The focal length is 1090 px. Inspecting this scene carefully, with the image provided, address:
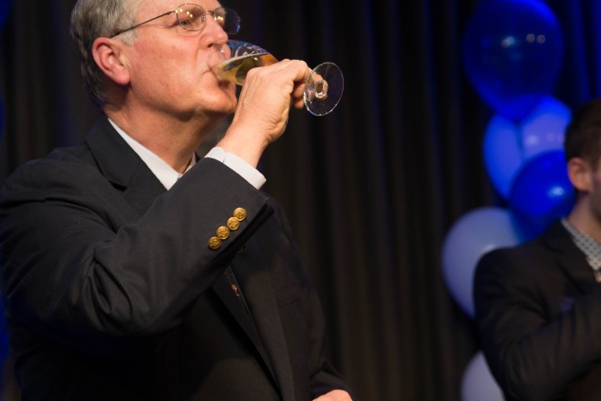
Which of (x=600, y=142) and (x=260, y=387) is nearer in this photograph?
(x=260, y=387)

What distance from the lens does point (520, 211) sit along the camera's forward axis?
12.2ft

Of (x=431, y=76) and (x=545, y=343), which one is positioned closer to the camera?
(x=545, y=343)

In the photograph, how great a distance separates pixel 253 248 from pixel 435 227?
7.76 ft

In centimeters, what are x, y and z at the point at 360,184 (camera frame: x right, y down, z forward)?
(23, -6, 416)

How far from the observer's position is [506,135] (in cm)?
384

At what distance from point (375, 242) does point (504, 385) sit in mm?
1539

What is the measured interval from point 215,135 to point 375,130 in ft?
6.12

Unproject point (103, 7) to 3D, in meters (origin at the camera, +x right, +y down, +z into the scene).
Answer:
(-0.37, -0.37, 2.04)

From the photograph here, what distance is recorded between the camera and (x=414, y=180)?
14.0 ft

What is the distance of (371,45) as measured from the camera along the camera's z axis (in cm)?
417

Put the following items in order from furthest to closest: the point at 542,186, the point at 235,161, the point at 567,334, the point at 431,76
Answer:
the point at 431,76 → the point at 542,186 → the point at 567,334 → the point at 235,161

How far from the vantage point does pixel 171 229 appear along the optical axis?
1529 millimetres

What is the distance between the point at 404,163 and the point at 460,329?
2.20 feet

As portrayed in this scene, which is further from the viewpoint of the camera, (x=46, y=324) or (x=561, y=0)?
(x=561, y=0)

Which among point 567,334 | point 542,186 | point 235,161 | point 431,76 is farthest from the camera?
point 431,76

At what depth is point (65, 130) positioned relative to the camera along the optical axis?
3.69 meters

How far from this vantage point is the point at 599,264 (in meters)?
2.81

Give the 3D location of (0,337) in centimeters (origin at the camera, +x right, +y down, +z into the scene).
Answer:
(-87, 40, 314)

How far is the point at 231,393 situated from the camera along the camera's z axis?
1.72 metres

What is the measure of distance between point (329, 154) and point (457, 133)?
1.80ft

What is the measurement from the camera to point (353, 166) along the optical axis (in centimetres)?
414

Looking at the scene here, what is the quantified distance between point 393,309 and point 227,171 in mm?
2600
